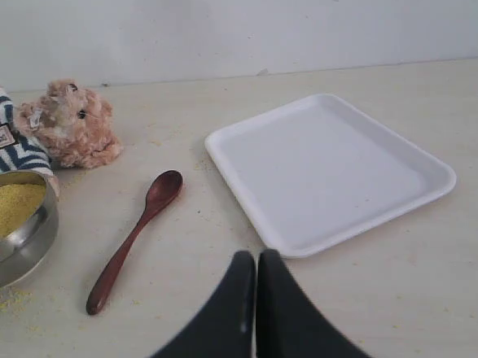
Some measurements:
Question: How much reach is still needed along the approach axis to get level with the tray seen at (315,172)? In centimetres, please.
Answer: Still 31.4 centimetres.

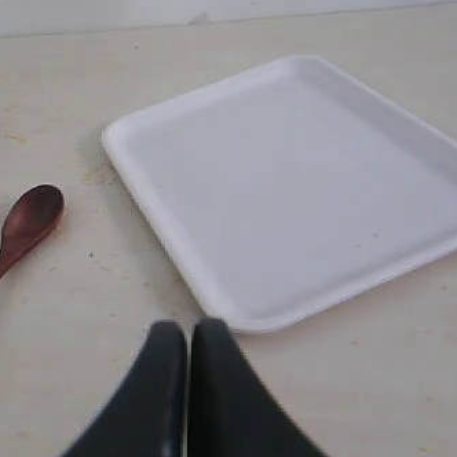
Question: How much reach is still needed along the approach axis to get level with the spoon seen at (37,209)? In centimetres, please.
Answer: Still 32.3 centimetres.

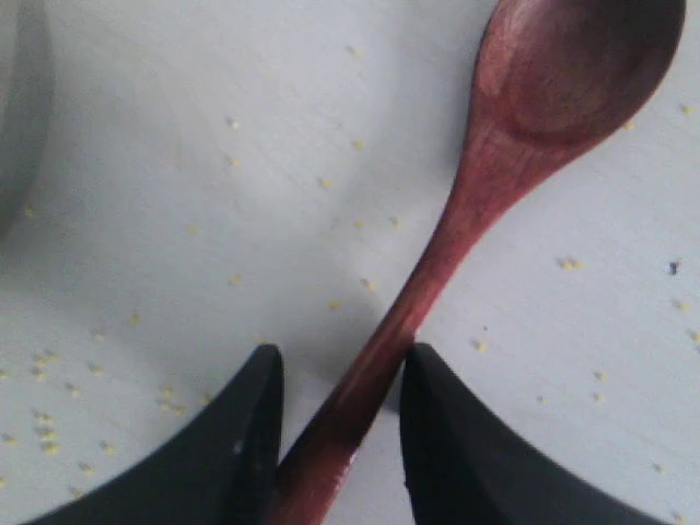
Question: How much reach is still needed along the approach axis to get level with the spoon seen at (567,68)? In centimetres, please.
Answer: Still 1.8 centimetres.

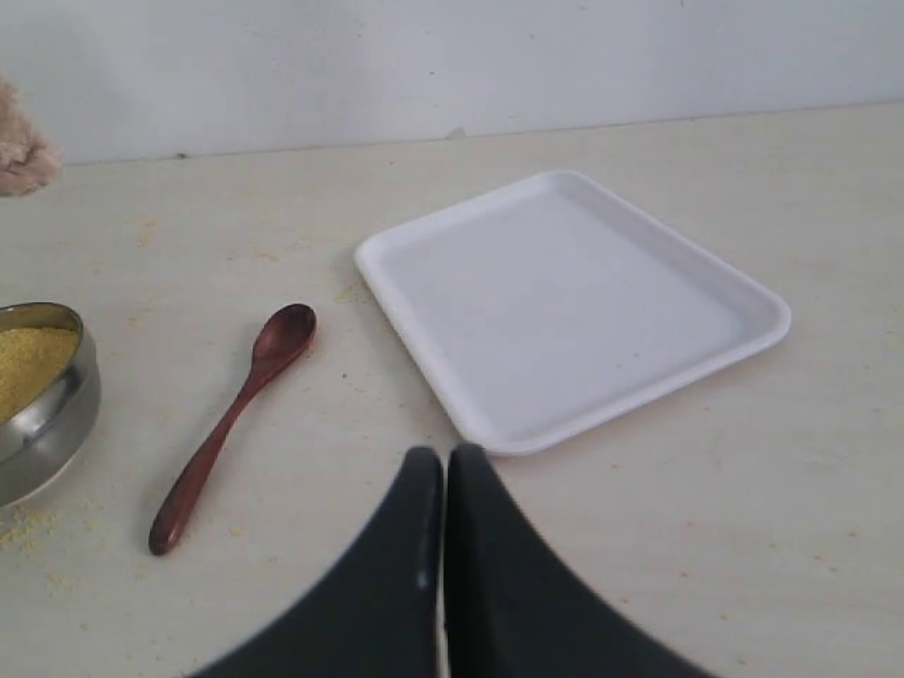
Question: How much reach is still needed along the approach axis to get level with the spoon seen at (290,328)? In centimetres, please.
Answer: Still 32.4 centimetres.

